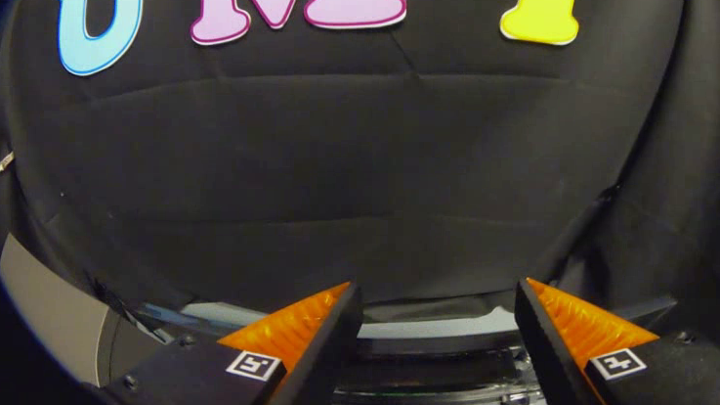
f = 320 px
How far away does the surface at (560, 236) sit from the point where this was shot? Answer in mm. 703 mm from the camera.
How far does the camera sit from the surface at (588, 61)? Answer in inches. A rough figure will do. I'd say 16 in.
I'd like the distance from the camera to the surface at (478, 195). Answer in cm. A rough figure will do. 61 cm or so.
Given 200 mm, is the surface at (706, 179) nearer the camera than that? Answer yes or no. no
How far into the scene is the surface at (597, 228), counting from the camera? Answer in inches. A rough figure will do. It's roughly 27 in from the lens.
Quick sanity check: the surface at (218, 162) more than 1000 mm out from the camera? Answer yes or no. no
